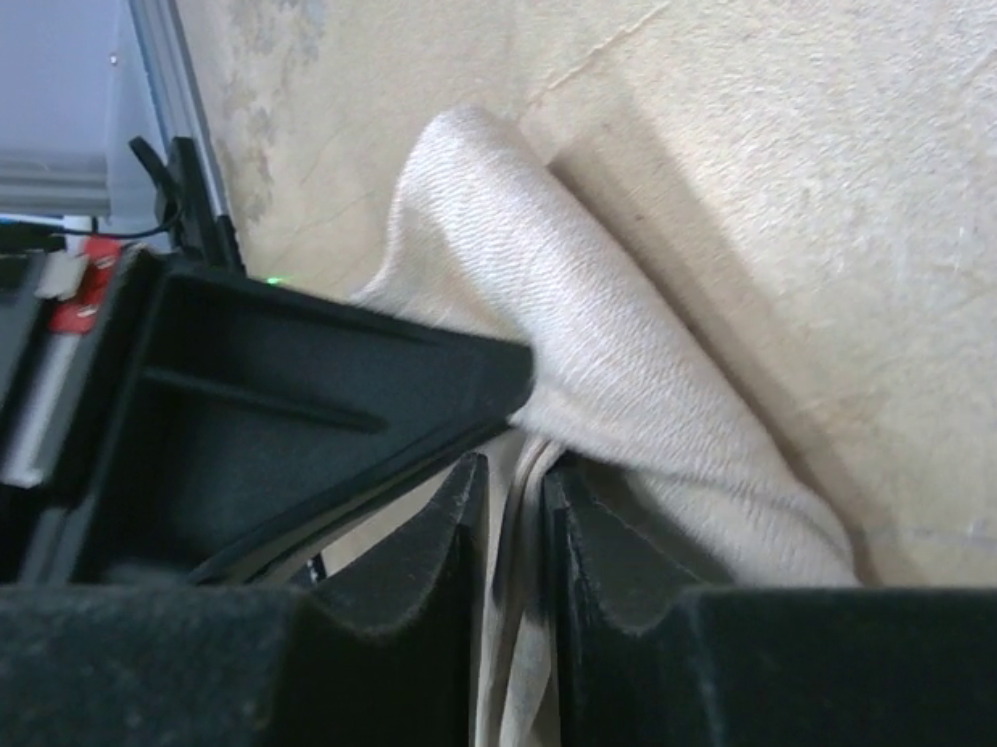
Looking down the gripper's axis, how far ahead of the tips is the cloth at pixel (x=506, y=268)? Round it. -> 2 centimetres
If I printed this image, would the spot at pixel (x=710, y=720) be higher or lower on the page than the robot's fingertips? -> lower
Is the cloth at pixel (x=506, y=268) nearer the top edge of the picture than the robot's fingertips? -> yes
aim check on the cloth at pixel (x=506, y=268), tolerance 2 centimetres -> no
